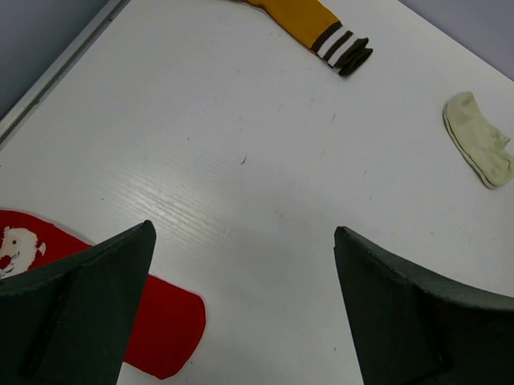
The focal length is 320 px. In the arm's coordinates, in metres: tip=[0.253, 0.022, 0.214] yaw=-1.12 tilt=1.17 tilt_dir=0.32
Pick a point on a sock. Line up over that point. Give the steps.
Sock: pixel (170, 318)
Going straight down, the gripper lands at: (196, 258)
Error right in the picture ≈ -0.022 m
Error up in the picture ≈ -0.060 m
Picture right, in the arm's axes = (cos(yaw), sin(yaw)) = (cos(-1.12), sin(-1.12)) = (0.436, -0.900)
Picture up, in the arm's axes = (-sin(yaw), cos(yaw)) = (0.900, 0.436)
Move = error right × picture right + error up × picture up = -0.022 × (0.436, -0.900) + (-0.060) × (0.900, 0.436) = (-0.064, -0.006) m
Target = tip + move = (0.253, 0.022) + (-0.064, -0.006) = (0.189, 0.016) m
Distance to move = √((-0.064)² + (-0.006)²) = 0.064 m
Lined up before the move (within 0.02 m)? 0.064 ≥ 0.02, so no
